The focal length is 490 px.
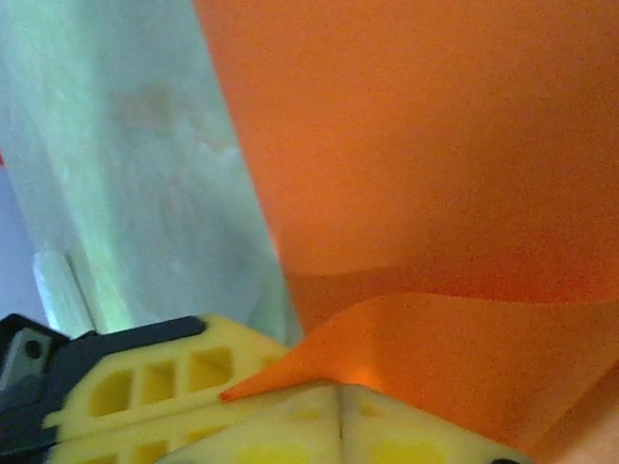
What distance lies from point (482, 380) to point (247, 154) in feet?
0.255

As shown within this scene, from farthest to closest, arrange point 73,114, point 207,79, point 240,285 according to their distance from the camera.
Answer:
point 73,114 > point 240,285 > point 207,79

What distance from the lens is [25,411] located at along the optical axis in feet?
0.381

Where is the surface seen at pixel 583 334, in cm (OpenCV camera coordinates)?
(3.7, 1.4, 6.5)

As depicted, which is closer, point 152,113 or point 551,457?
point 551,457

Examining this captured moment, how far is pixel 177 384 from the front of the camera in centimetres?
11.2

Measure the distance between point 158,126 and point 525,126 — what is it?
0.131 metres

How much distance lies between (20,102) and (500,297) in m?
0.379

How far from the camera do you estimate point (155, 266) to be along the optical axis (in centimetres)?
21.7

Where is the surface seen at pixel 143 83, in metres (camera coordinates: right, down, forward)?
(-0.055, -0.050, 0.164)

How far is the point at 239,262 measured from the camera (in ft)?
0.486

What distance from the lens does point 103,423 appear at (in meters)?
0.107

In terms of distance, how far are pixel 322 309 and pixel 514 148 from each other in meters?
0.066

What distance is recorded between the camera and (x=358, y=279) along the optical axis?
10.4 centimetres

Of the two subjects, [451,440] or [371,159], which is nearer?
[451,440]

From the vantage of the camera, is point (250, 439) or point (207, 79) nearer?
point (250, 439)

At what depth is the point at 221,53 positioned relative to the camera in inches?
4.72

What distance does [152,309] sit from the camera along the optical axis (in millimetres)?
242

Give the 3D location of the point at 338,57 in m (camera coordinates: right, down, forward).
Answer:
(0.005, -0.032, 0.088)

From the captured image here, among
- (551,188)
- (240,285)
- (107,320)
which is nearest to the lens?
(551,188)

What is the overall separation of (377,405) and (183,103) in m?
0.104

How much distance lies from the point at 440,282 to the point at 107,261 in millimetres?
246

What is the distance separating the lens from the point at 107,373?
117 mm
